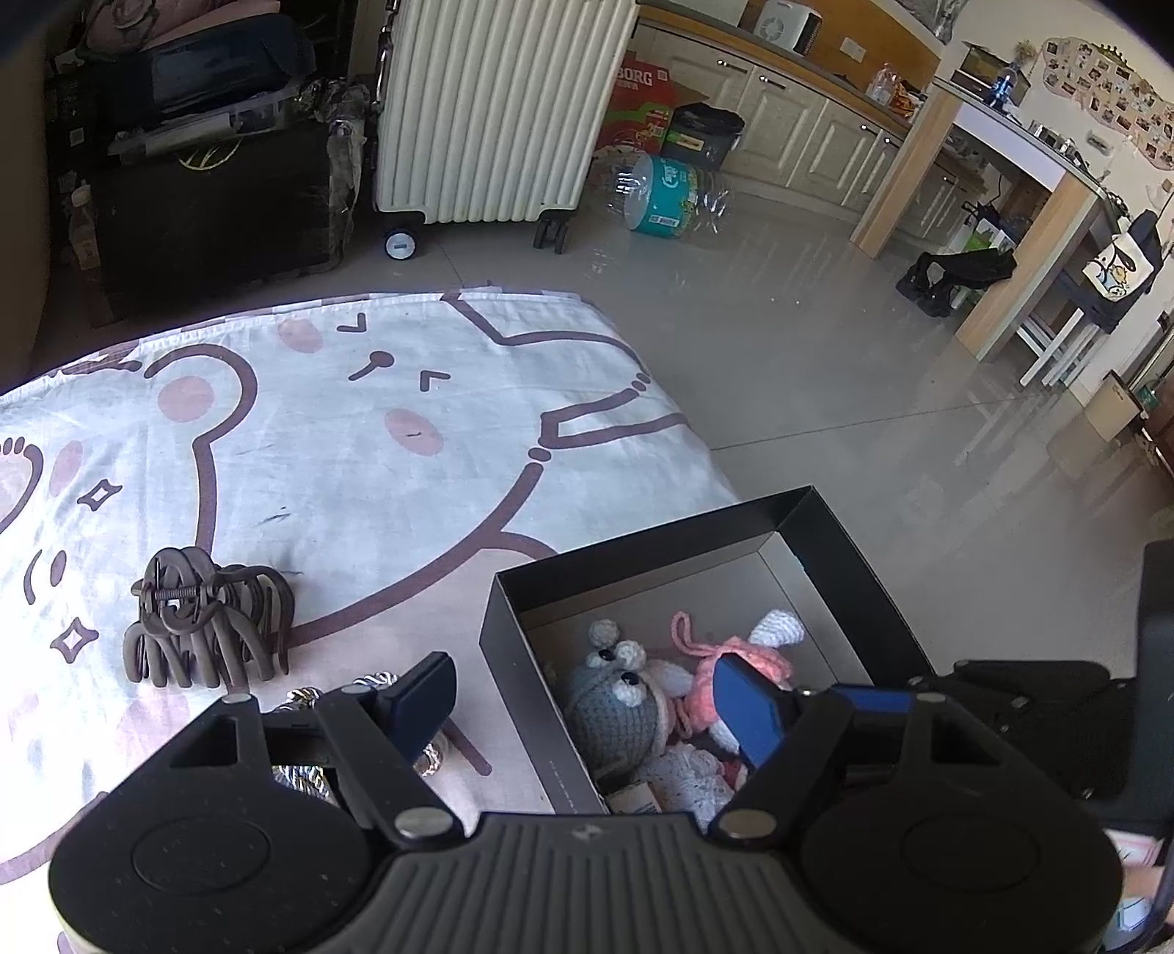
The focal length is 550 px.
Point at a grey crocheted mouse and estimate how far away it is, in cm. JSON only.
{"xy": [617, 713], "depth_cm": 21.0}
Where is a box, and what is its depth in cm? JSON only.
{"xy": [780, 551], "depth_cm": 33.2}
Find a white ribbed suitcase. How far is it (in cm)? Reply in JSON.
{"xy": [495, 94], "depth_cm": 58.6}
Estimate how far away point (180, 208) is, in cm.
45.7
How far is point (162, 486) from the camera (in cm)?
26.1
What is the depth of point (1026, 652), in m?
0.653
